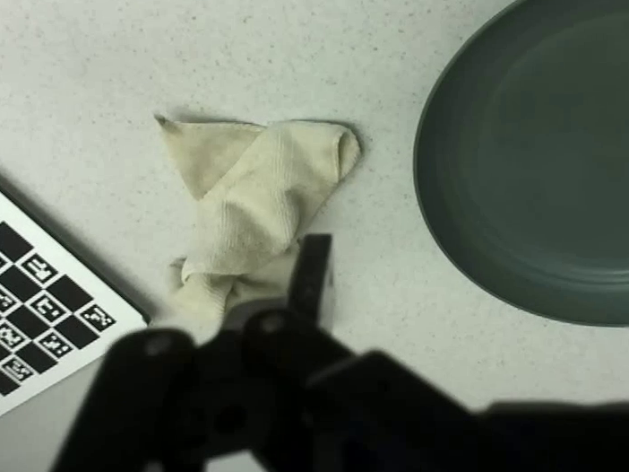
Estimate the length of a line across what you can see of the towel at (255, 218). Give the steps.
Physical span ≈ 11.8 cm
Endpoints: (253, 299), (258, 124)
Apparent span = √((258 - 253)² + (299 - 124)²) = 175 px
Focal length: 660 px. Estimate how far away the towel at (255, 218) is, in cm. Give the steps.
Distance = focal length × physical span / apparent span = 660 × 11.8 / 175 = 44.5 cm
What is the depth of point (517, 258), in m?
0.45
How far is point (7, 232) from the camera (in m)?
0.50
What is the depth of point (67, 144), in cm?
46.7
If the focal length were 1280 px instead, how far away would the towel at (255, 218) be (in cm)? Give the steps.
Distance = focal length × physical span / apparent span = 1280 × 11.8 / 175 = 86.3 cm
